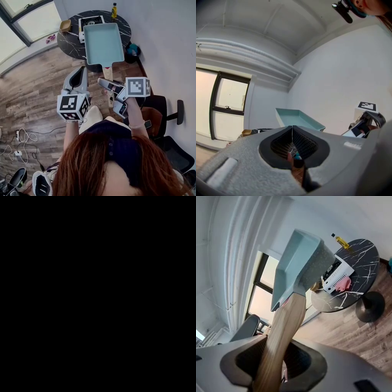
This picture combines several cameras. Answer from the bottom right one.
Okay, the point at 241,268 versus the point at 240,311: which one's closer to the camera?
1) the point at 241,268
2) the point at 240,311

1)

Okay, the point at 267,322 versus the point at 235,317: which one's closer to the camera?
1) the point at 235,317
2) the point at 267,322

1)

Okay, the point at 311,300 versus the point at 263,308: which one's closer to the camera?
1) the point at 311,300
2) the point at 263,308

1)

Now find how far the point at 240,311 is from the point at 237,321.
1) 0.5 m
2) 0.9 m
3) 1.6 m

2)

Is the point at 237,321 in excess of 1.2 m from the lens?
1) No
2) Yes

2)

